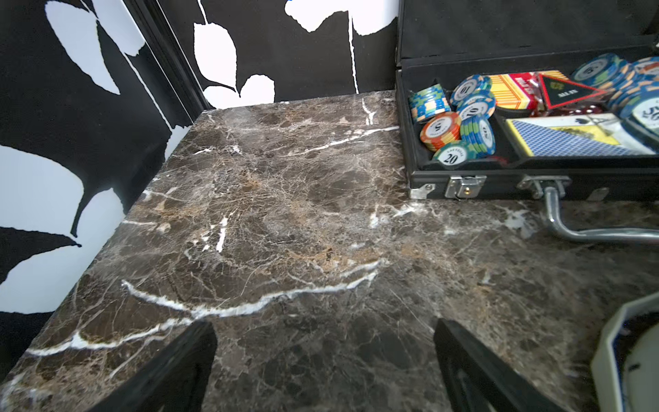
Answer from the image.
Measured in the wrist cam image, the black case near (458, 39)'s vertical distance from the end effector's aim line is 12.8 cm up.
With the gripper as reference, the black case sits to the right.
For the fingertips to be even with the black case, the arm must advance 30.0 cm.
